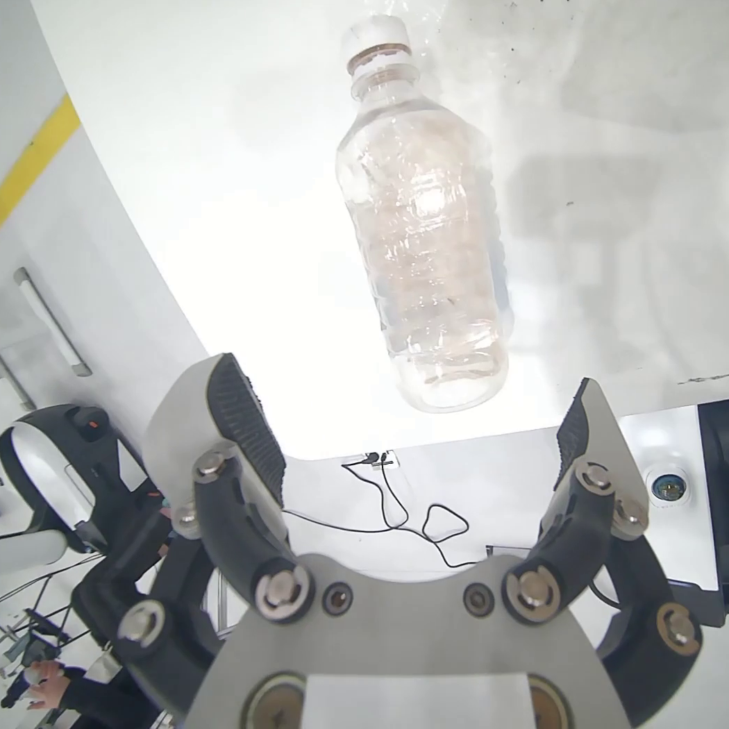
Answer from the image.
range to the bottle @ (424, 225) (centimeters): 15.1
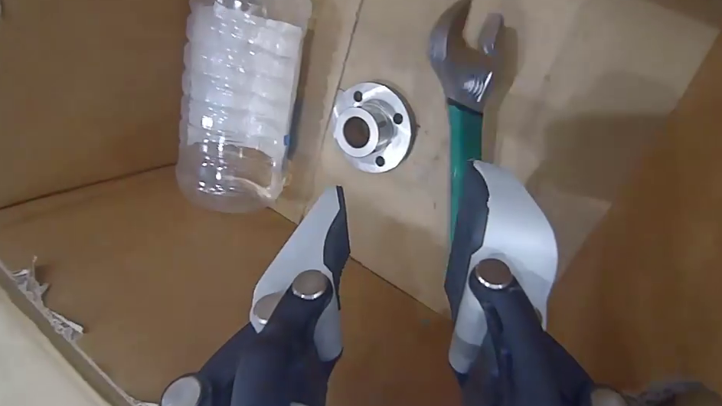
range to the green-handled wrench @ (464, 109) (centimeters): 17.9
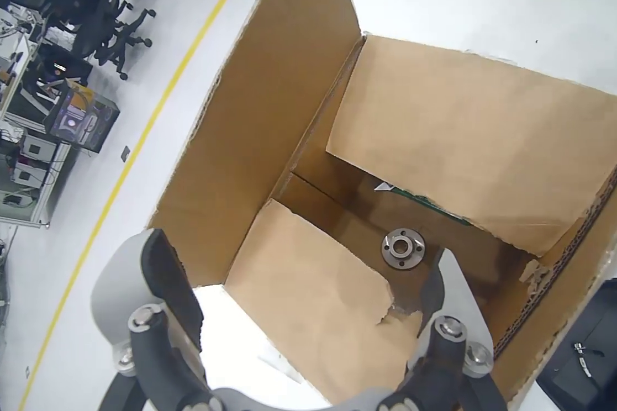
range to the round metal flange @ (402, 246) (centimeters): 36.2
